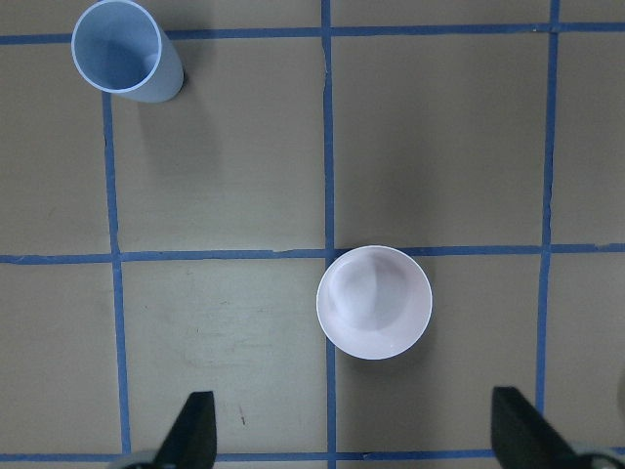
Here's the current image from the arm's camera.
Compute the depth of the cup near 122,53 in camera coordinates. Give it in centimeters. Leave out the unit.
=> 46.0
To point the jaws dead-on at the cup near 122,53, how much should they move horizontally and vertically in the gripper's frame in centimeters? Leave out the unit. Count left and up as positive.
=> 21.1, 20.8
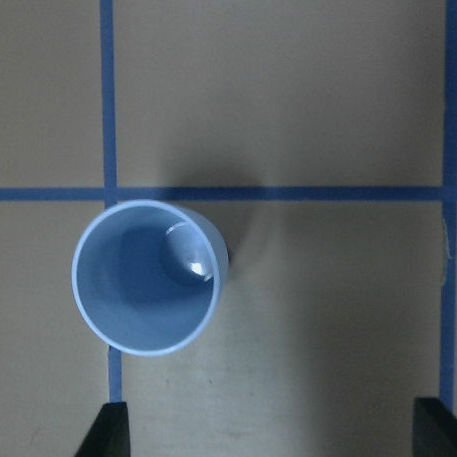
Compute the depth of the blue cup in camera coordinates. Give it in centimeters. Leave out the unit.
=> 33.5
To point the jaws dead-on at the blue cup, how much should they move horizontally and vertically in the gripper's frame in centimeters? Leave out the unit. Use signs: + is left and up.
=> 7.1, 2.5
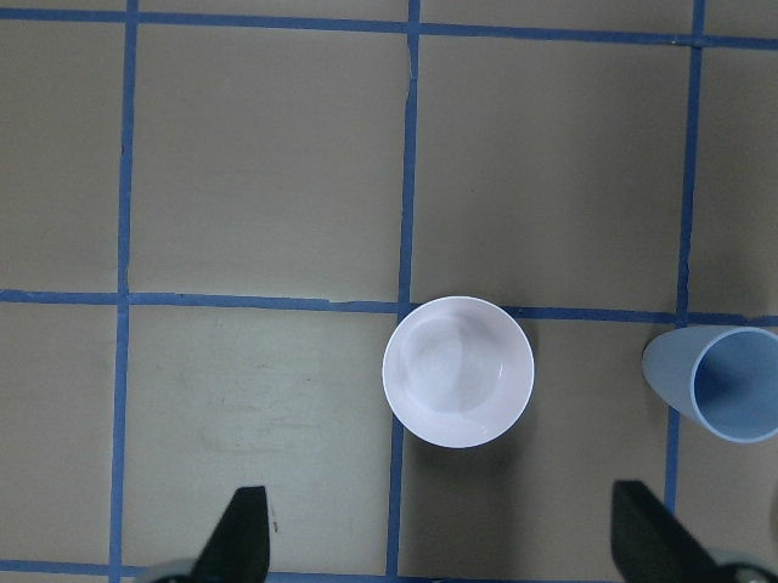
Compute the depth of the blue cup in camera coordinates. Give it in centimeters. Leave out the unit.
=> 46.4
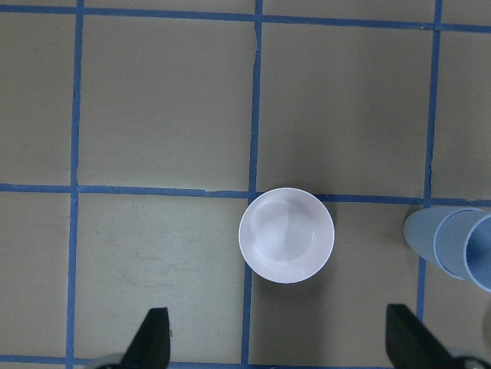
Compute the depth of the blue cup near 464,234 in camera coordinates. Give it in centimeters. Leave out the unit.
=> 34.3
